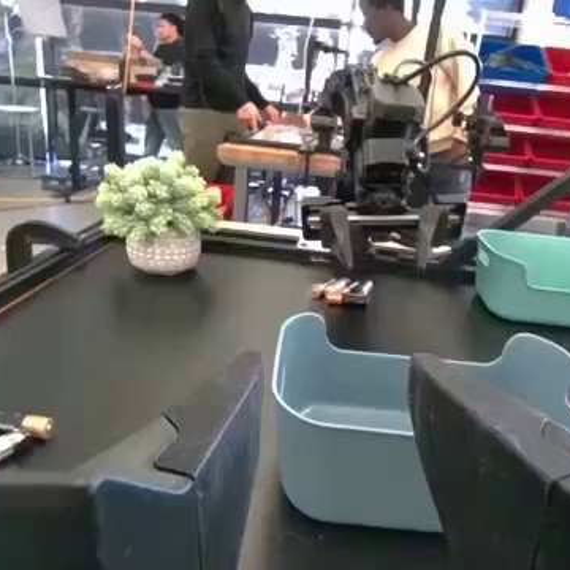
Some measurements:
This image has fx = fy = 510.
Operator: How far apart sideways are the gripper tips and the blue bin at column 352, row 474, and in what direction?
Robot: right: 20 millimeters
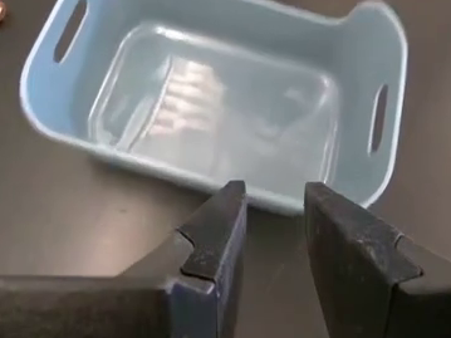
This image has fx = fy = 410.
Operator: How far apart sideways are the gripper tips and the blue bin at column 212, row 86, and in what direction?
(1) left: 29 millimeters (2) right: 29 millimeters
Robot: 1
